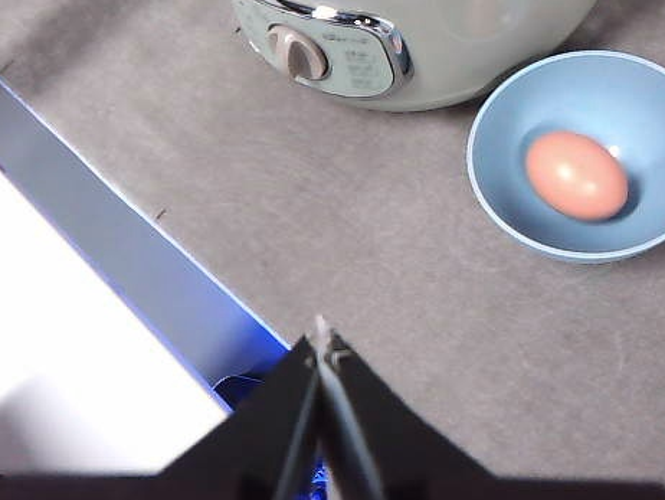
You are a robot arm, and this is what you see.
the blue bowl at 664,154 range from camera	36.2 centimeters
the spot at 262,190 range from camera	44.5 centimeters
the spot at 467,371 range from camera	37.3 centimeters
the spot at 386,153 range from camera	43.2 centimeters
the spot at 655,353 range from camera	35.2 centimeters
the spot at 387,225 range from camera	41.4 centimeters
